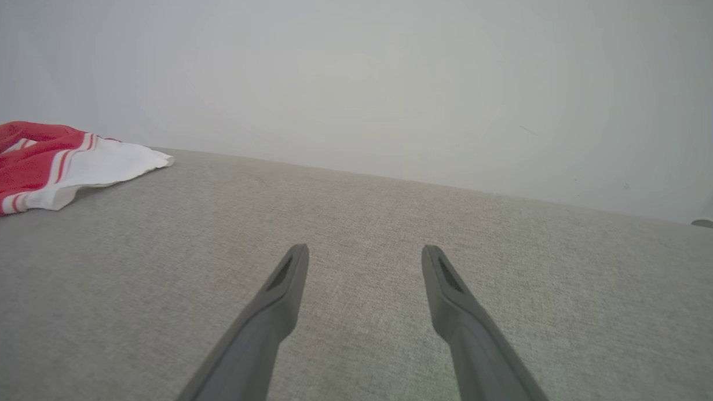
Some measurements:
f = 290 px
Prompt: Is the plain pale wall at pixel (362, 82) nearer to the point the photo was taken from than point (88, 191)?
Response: no

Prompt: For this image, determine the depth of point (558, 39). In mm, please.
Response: 319 mm or so.

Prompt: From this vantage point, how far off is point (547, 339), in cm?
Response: The depth is 13.9 cm.

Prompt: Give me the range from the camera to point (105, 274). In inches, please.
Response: Its depth is about 7.5 in.

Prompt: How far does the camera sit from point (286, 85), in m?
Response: Looks like 0.465 m.

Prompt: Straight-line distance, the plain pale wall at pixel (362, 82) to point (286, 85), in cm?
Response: roughly 12.9 cm

